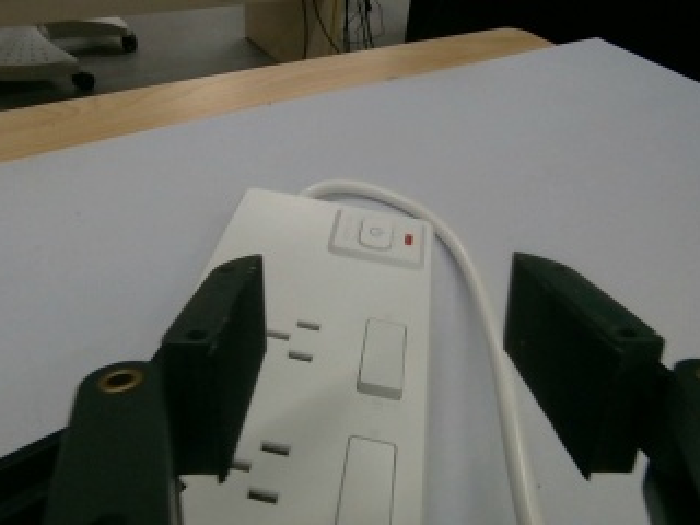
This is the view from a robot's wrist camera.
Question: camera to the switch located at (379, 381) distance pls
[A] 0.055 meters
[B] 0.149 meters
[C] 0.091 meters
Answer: B

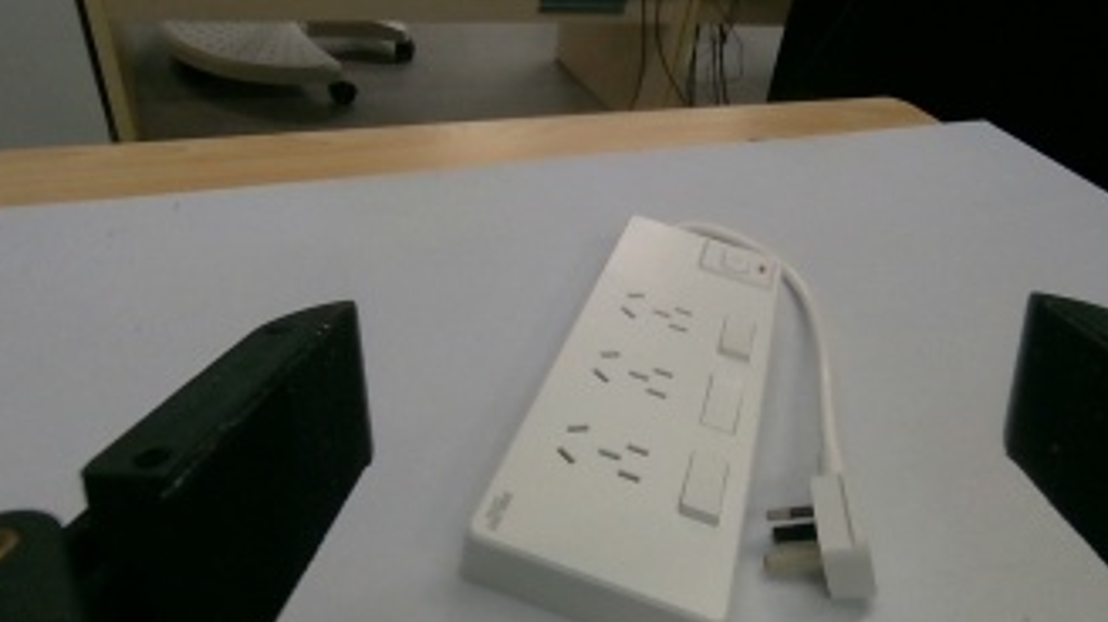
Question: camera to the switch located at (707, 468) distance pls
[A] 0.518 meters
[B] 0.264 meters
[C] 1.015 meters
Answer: B

